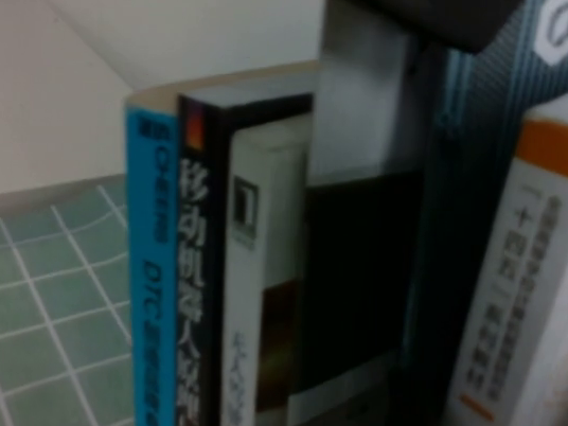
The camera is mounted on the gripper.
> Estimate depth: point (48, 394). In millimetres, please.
Roughly 318 millimetres
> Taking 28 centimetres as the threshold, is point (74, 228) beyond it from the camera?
Yes
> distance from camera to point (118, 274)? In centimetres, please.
Roughly 39.9 centimetres
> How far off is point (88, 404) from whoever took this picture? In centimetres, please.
Roughly 31.5 centimetres
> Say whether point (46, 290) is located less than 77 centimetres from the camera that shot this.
Yes
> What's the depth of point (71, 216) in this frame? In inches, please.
Roughly 17.5 inches
